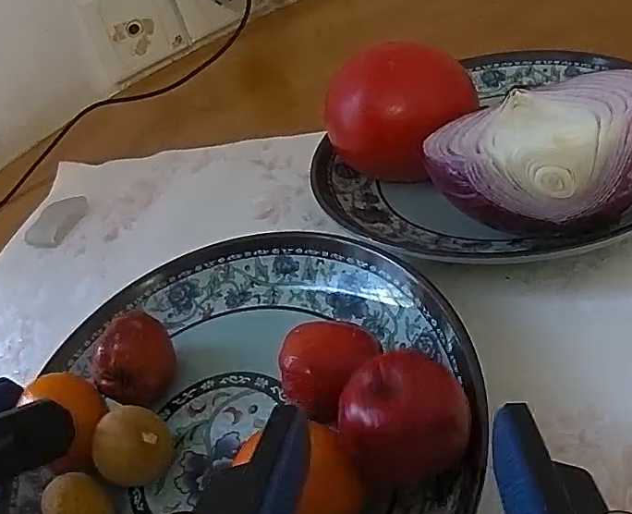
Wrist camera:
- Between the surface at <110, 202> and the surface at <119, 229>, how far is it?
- Close to 0.041 m.
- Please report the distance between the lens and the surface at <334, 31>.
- 0.449 m from the camera.
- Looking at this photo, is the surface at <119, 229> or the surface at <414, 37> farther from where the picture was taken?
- It's the surface at <414, 37>.
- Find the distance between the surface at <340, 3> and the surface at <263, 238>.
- I'd say 0.377 m.
